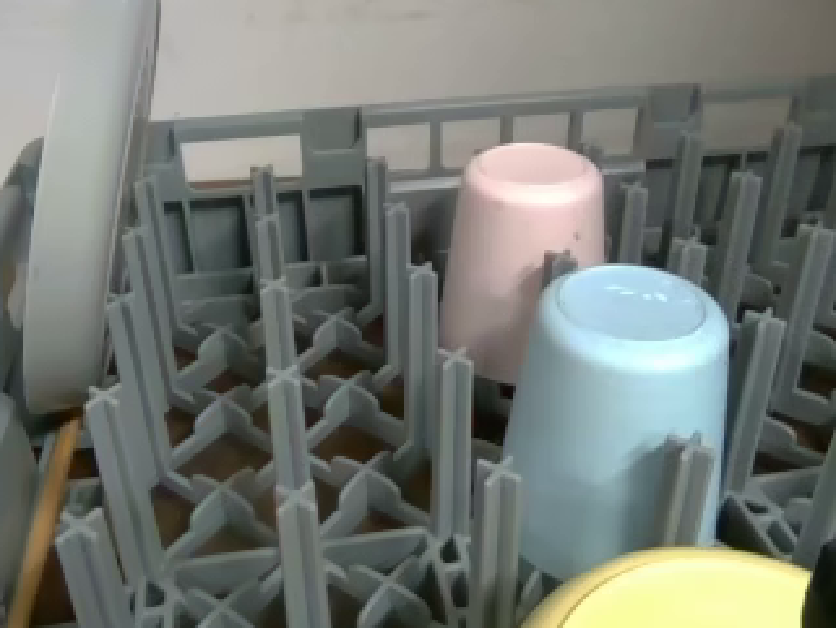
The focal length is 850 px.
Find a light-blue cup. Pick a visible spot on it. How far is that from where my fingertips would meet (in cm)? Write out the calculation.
Where the fingertips would meet: at (394, 579), depth: about 9.5 cm
Light-blue cup: at (626, 350), depth: about 23.6 cm
Forward = object depth - fingertip depth = 23.6 - 9.5 = 14.1 cm
Right of the fingertips: about 6.4 cm
Down from the fingertips: about -1.2 cm
Total distance = sqrt(forward^2 + right^2 + down^2) = sqrt(14.1^2 + 6.4^2 + (-1.2)^2) = 15.5 cm
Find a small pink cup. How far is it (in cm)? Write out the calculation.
Pixel: (535, 188)
Edge pixels: (506, 382), (543, 143)
Size in the image = sqrt((543 - 506)^2 + (382 - 143)^2) = 242 px
Actual size: about 10.2 cm
Distance from the camera = focal length * actual size / size in the image = 850 * 10.2 / 242 = 35.8 cm
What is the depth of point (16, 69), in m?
0.571
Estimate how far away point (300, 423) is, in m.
0.260
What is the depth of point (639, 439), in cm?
24.1
